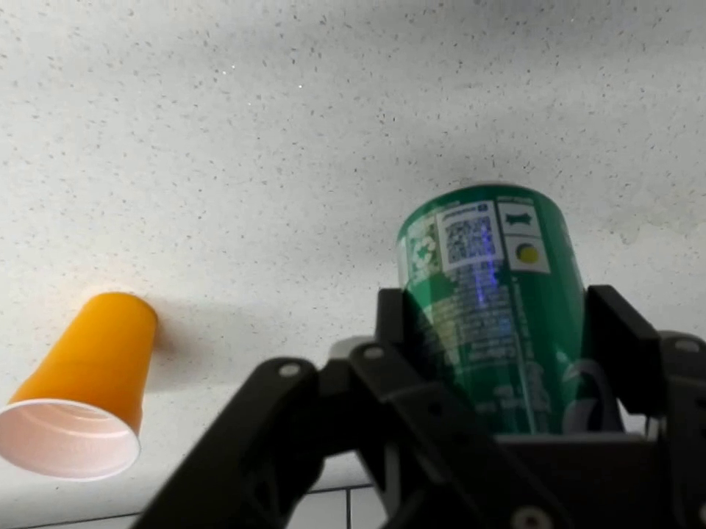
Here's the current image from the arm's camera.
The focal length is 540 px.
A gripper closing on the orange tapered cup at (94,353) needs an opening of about 3.2in.
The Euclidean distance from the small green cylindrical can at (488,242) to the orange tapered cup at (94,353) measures 12.9in.
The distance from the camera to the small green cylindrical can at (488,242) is 6.0in.
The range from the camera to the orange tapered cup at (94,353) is 14.6in.
